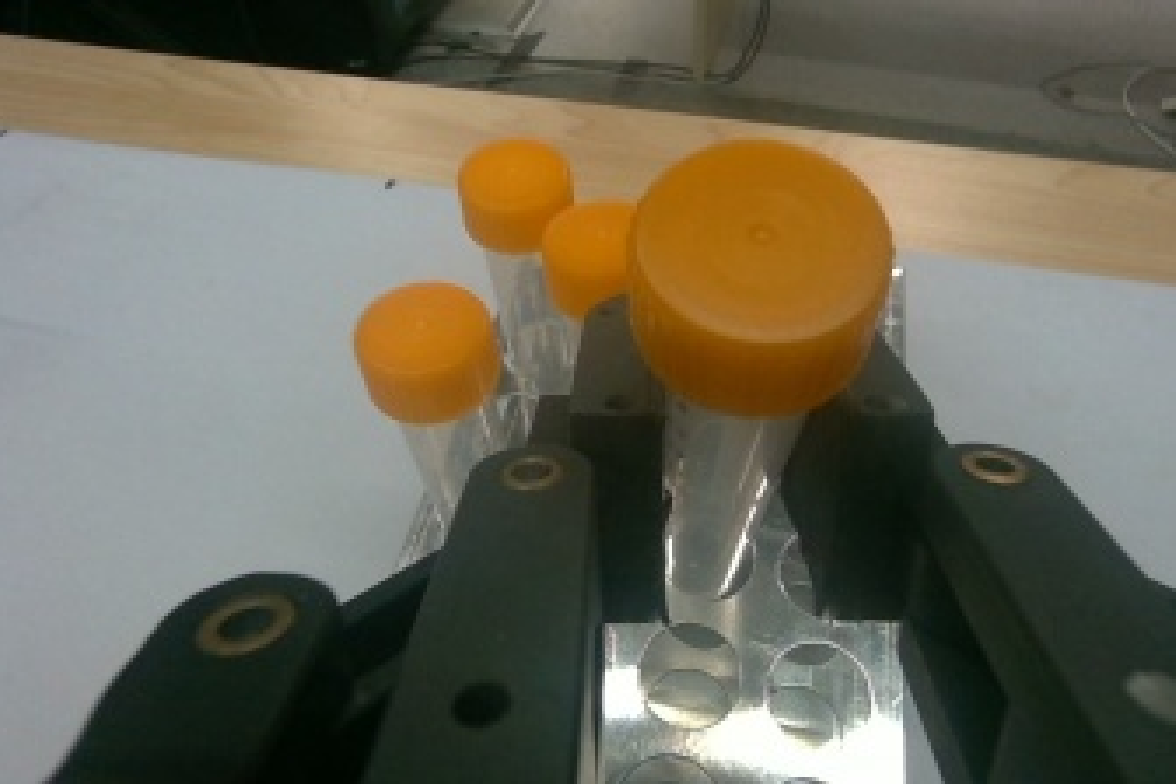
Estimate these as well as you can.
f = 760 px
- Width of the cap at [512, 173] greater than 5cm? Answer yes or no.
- No
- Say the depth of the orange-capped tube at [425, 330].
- 11.4cm
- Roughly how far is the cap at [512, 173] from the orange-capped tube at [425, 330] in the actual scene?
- 4.0cm
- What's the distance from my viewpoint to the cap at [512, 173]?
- 13.9cm
